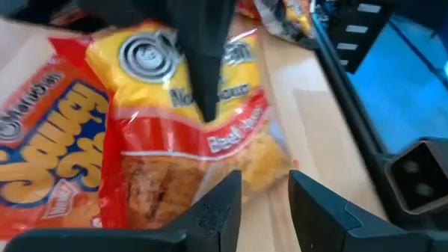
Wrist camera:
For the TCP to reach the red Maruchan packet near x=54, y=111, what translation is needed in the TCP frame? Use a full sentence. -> The hand-frame displacement from the fingertips to the red Maruchan packet near x=54, y=111 is 112mm to the left, 24mm up and 30mm forward.
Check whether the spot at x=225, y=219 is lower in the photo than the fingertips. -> Yes.
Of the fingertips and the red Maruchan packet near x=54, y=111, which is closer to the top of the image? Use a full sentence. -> The red Maruchan packet near x=54, y=111 is nearer the top of the image than the fingertips.
